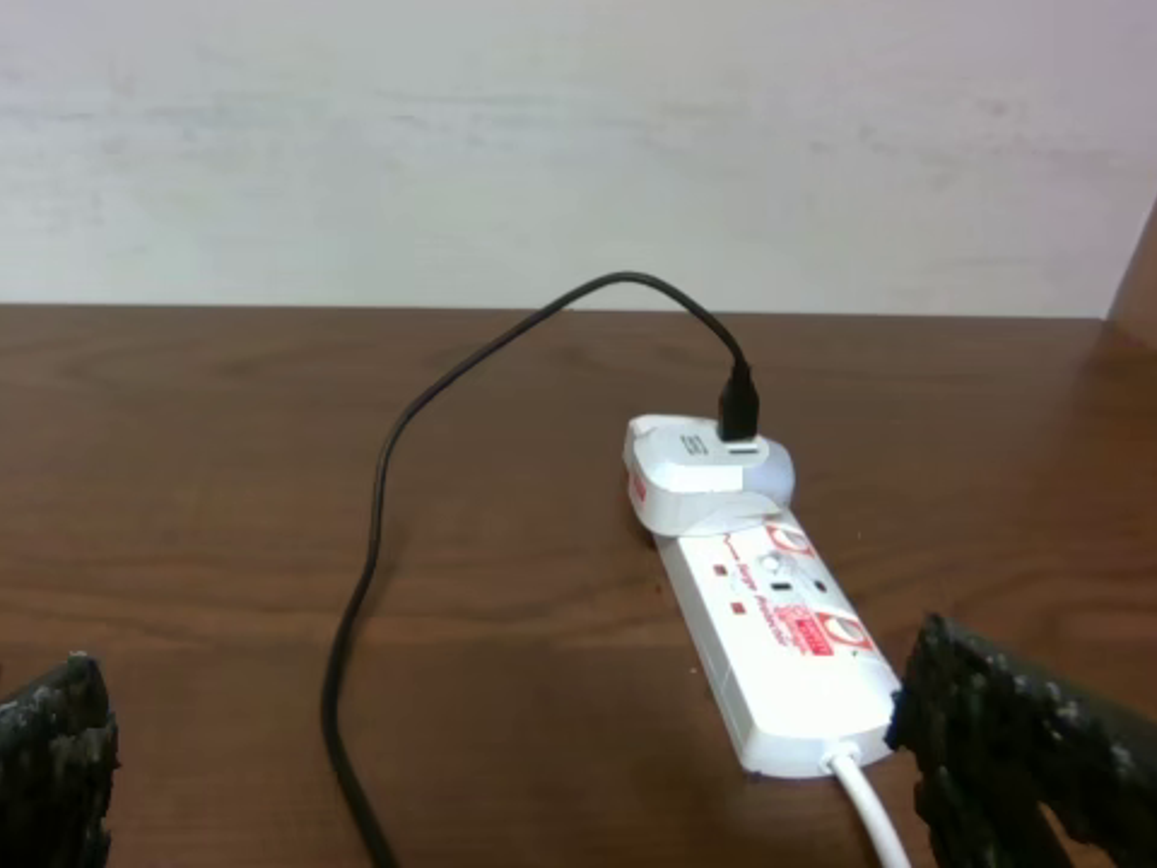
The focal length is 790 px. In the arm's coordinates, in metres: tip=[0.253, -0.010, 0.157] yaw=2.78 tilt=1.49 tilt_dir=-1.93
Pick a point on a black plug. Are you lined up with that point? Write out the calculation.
Black plug: at (741, 399)
Going straight down, the gripper lands: below the picture
Error right in the picture ≈ 0.112 m
Error up in the picture ≈ 0.238 m
Picture right, in the arm's axes = (cos(yaw), sin(yaw)) = (cos(2.78), sin(2.78)) = (-0.935, 0.354)
Picture up, in the arm's axes = (-sin(yaw), cos(yaw)) = (-0.354, -0.935)
Move = error right × picture right + error up × picture up = 0.112 × (-0.935, 0.354) + 0.238 × (-0.354, -0.935) = (-0.189, -0.183) m
Target = tip + move = (0.253, -0.010) + (-0.189, -0.183) = (0.064, -0.193) m
Distance to move = √((-0.189)² + (-0.183)²) = 0.263 m
Lined up (within 0.02 m)? 0.263 ≥ 0.02, so no
